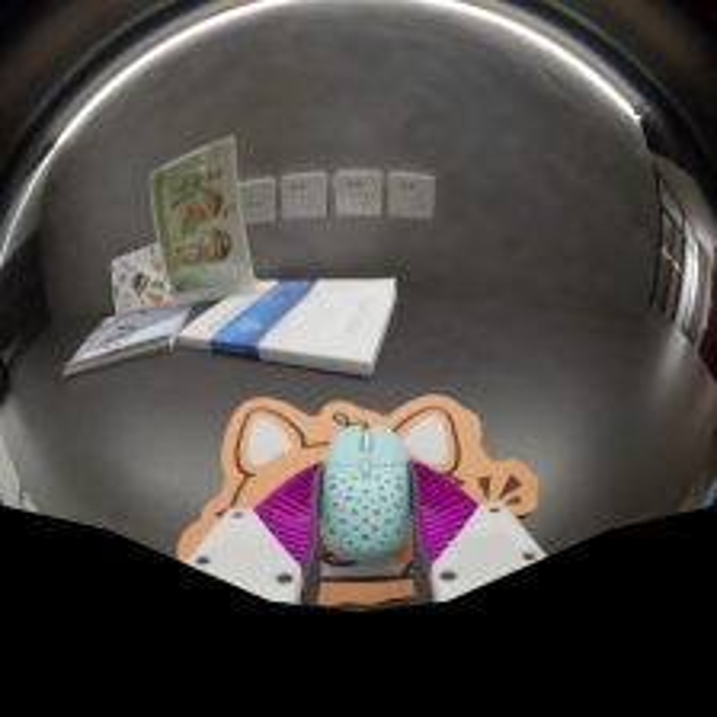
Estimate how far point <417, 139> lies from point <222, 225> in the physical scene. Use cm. About 40.2 centimeters.
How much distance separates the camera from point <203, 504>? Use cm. About 17.6 centimeters.
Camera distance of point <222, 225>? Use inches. About 16.8 inches.
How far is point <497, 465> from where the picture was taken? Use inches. About 8.2 inches.
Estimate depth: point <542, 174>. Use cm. About 40.9 centimeters.
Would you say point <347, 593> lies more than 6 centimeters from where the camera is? Yes.
